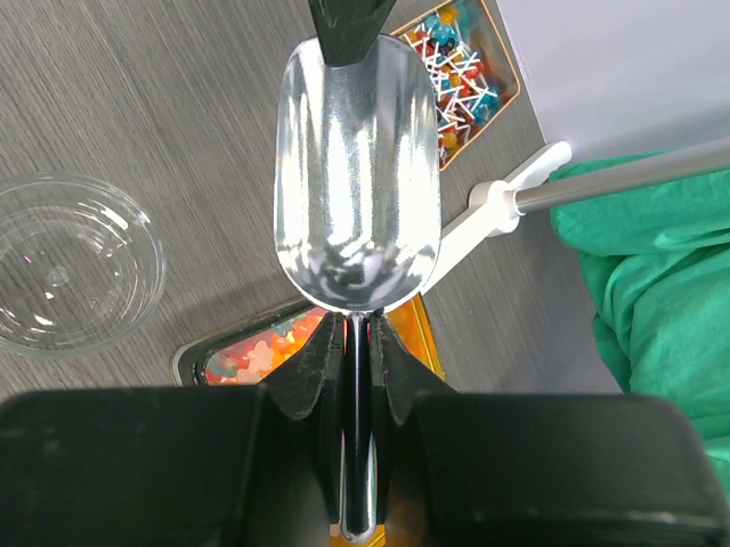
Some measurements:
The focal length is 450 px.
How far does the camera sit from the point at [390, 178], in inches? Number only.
6
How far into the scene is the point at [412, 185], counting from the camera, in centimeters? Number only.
15
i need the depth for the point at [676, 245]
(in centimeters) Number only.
38
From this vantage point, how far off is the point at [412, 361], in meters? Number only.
0.10
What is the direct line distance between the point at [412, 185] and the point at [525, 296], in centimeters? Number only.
42
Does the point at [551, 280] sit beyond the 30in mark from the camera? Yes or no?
No.
